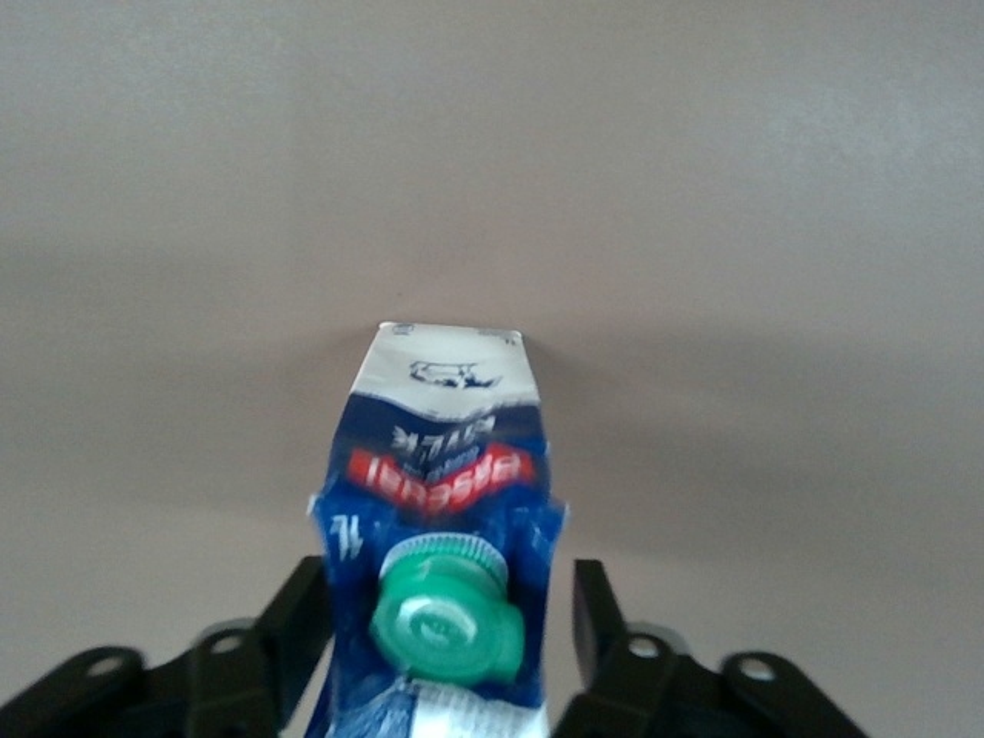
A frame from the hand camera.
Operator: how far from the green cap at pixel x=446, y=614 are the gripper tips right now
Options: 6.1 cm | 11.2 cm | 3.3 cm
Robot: 3.3 cm
